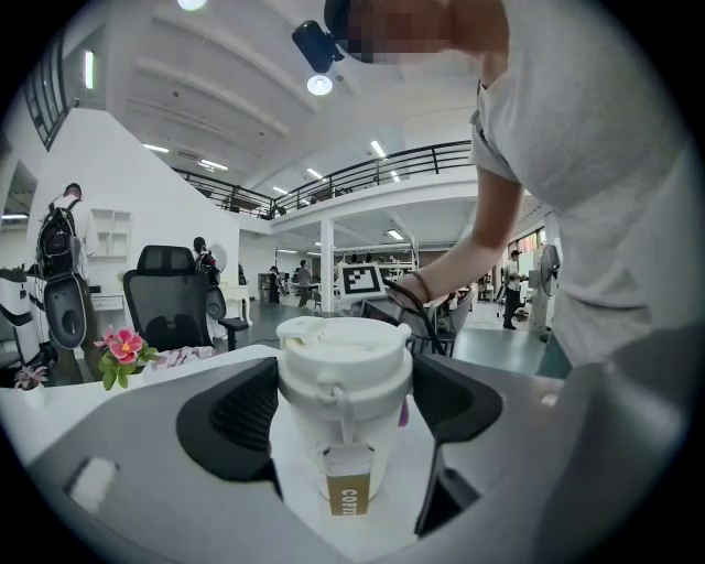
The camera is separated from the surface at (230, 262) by 2.90 m.
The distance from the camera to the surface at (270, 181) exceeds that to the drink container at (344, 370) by 6.10 m.
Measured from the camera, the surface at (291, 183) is 6.62 m away.
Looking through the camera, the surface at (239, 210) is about 4.55 m away.
